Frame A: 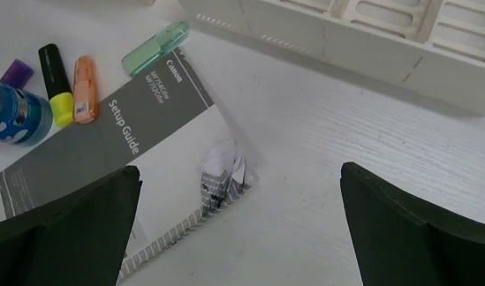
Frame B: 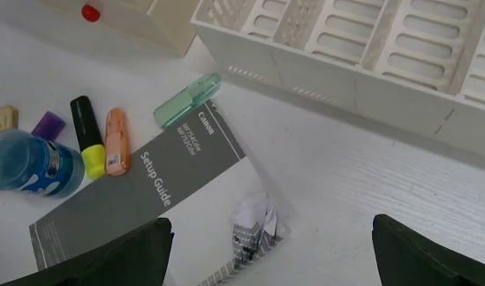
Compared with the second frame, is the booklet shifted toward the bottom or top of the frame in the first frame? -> Top.
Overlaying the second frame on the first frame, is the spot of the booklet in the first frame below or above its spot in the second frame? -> Above.
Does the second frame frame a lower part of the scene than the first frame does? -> No.
